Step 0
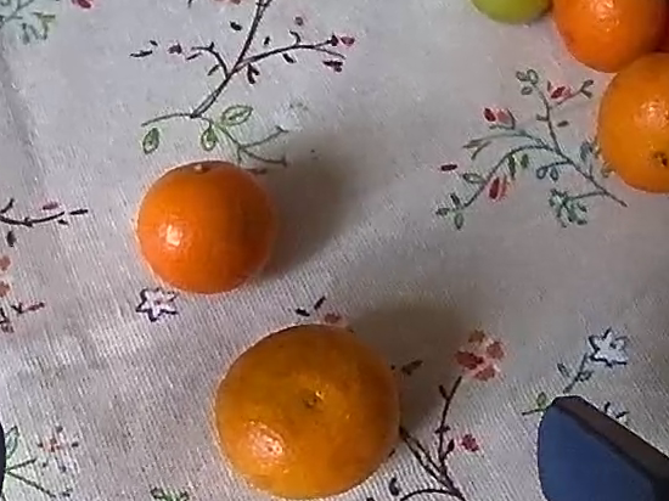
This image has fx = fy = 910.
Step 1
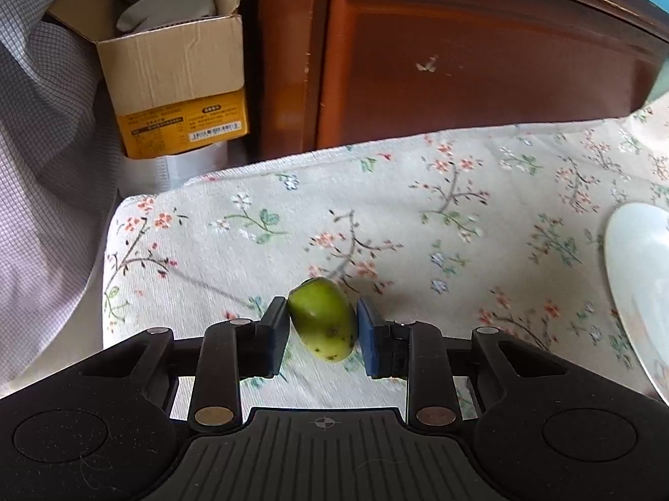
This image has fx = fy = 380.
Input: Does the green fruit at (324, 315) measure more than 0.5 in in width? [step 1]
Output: yes
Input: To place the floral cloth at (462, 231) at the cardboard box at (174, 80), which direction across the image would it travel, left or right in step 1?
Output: left
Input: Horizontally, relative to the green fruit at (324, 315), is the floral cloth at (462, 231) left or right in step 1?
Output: right
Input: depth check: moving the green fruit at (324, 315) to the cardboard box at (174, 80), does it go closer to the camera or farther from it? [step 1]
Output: farther
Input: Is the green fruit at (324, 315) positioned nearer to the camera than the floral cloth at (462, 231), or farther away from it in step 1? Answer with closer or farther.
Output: closer
